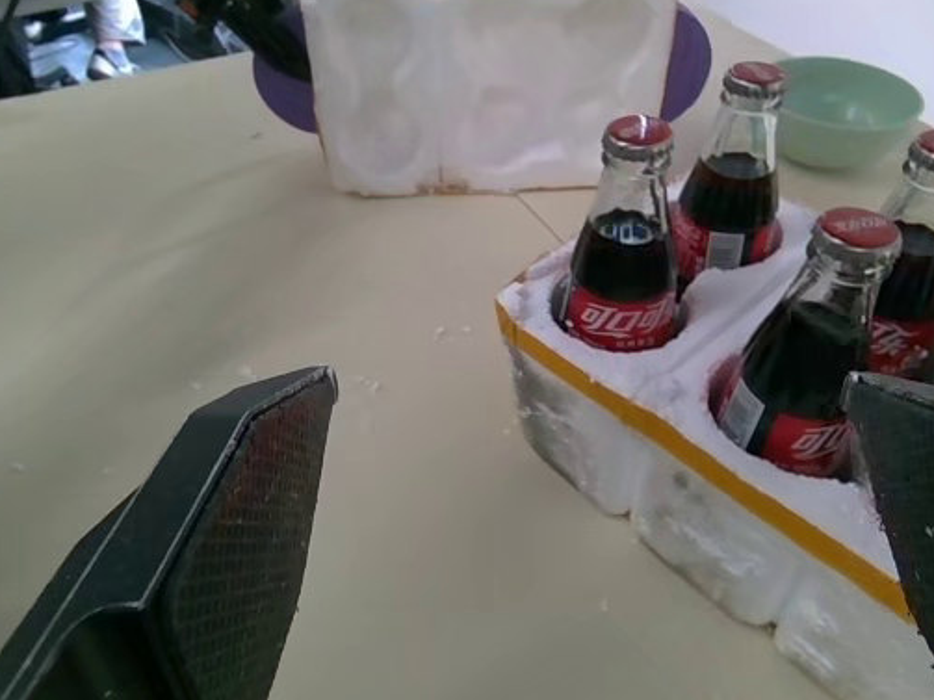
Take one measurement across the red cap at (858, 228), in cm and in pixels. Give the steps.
Actual size ~ 2.5 cm
Edge pixels: (821, 228), (895, 228)
Size in pixels = 895 - 821 = 74 px
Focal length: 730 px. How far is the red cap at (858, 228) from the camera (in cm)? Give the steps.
Depth = focal length * actual size / size in pixels = 730 * 2.5 / 74 = 24.7 cm
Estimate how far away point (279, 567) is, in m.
0.078
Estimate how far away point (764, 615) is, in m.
0.305
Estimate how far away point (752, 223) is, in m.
0.356
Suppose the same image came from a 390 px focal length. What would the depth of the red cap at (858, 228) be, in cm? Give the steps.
Depth = focal length * actual size / size in pixels = 390 * 2.5 / 74 = 13.2 cm
